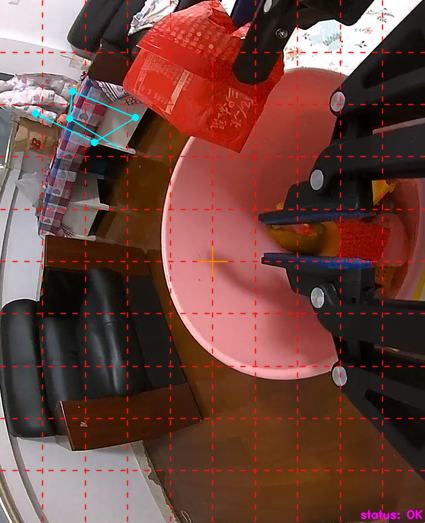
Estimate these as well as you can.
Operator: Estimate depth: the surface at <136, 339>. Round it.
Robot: Looking through the camera, the surface at <136, 339> is about 93 centimeters away.
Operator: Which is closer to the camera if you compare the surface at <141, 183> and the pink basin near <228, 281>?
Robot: In the depth comparison of the surface at <141, 183> and the pink basin near <228, 281>, the closer one is the pink basin near <228, 281>.
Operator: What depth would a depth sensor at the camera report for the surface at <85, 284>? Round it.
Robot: The surface at <85, 284> appears at a camera distance of 103 centimeters.
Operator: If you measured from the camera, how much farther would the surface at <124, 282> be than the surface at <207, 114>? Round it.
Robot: Subtracting the depth of the surface at <207, 114> from that of the surface at <124, 282> gives 96 centimeters.
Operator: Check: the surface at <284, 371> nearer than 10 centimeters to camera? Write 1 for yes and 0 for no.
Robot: 0
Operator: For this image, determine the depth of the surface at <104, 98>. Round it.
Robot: The picture puts the surface at <104, 98> at a depth of 115 centimeters.
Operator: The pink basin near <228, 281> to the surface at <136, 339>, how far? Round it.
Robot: A straight line from the pink basin near <228, 281> to the surface at <136, 339> would be 80 centimeters long.
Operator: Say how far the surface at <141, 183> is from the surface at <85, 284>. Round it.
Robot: The distance separating the surface at <141, 183> and the surface at <85, 284> is roughly 74 centimeters.
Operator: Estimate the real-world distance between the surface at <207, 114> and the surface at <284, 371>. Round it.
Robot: Going straight from the surface at <207, 114> to the surface at <284, 371> covers 15 centimeters.
